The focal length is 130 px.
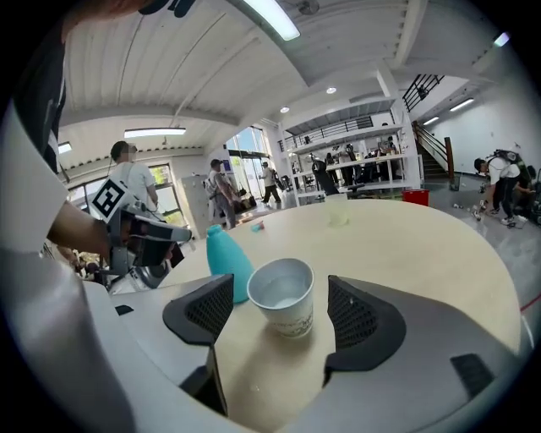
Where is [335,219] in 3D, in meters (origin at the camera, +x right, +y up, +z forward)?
(0.207, -0.011, 0.426)

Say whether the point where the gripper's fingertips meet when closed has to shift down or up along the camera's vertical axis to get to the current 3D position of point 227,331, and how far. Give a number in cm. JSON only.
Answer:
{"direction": "down", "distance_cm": 11.6}

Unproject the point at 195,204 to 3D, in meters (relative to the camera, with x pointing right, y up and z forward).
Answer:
(-2.308, 0.344, 3.296)

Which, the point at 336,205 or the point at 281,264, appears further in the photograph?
the point at 336,205

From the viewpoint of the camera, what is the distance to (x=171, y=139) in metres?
2.50

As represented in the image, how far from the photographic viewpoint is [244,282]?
20.2 centimetres

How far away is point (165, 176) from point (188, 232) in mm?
4585

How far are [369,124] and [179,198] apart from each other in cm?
901.8

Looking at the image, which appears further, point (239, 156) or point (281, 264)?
point (239, 156)

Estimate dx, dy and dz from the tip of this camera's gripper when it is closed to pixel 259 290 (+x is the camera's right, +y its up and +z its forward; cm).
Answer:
(-1.3, -3.3, 2.8)

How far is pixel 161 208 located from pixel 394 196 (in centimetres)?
548.3

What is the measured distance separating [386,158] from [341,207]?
1801 mm

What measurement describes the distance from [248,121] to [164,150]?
2.61 meters

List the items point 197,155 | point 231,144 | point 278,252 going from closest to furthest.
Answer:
point 278,252
point 197,155
point 231,144

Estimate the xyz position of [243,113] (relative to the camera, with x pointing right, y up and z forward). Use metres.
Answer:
(-0.803, 2.478, 2.546)

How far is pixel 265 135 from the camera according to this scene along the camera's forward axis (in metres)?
6.43

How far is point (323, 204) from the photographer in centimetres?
77.3

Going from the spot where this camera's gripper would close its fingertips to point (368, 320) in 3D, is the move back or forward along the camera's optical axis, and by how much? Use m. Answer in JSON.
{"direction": "back", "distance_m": 0.070}

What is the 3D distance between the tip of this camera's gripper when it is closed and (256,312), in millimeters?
121

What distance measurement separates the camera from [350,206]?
59.1 cm

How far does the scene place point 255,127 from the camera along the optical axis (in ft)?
19.87

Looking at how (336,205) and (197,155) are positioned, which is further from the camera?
(197,155)

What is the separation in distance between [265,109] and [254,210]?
305.8 cm

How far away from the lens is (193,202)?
3257 mm

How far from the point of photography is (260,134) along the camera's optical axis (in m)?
6.41

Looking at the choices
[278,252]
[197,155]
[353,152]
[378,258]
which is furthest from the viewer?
[197,155]

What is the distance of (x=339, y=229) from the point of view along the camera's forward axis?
1.274 feet
